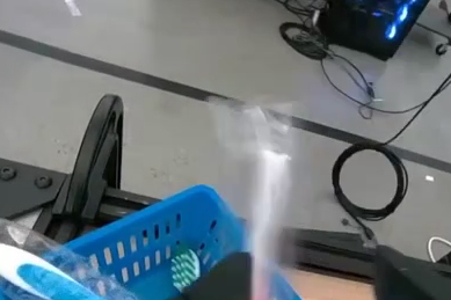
* **required lateral move for the blue bin located at (136,258):** left
* **the bag located at (43,275) target offset from fingertips (m):** 0.114 left / 0.036 down / 0.046 forward
* **the blue bin located at (136,258) approach depth from the gripper tips (m):** 0.092
* **gripper-frame vertical shift to the blue bin located at (136,258) (m):** 0.054 down
